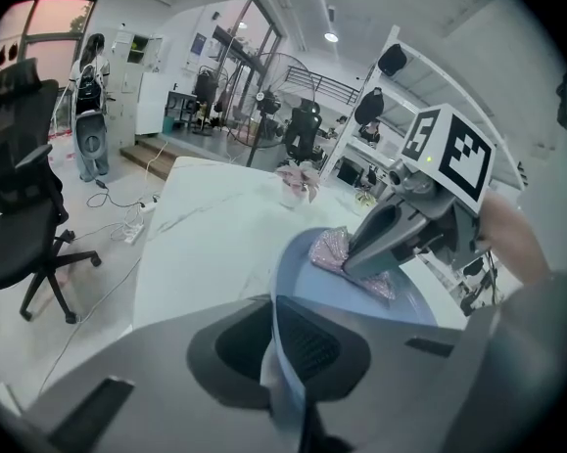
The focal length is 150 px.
the spot at x=298, y=148 depth estimate:
210 centimeters.
deeper of the spot at x=289, y=154 and the spot at x=254, y=196:
The spot at x=289, y=154.
the spot at x=173, y=312 distance to camera:
9 centimeters.
depth to the spot at x=294, y=265:
16 centimeters.
est. distance the spot at x=176, y=142 to the spot at x=244, y=288:
285 centimeters.
viewer distance to the spot at x=244, y=288:
13 centimeters.
the spot at x=176, y=142 distance from lens:
189 centimeters.
